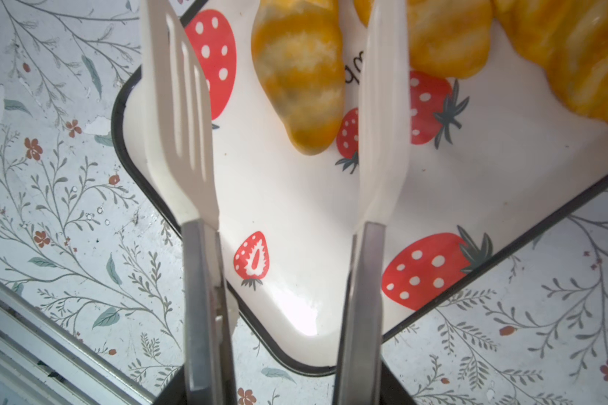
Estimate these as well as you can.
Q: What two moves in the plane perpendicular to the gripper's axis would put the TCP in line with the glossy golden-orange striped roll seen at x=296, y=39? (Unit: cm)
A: right: 0.5 centimeters, then up: 11.0 centimeters
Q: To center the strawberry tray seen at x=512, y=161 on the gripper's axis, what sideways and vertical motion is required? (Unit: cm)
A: right: 15.9 centimeters, then up: 4.2 centimeters
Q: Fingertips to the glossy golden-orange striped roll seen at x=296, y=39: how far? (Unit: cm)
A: 15.9 centimeters
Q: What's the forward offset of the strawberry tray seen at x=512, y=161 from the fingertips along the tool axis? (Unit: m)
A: 0.111 meters
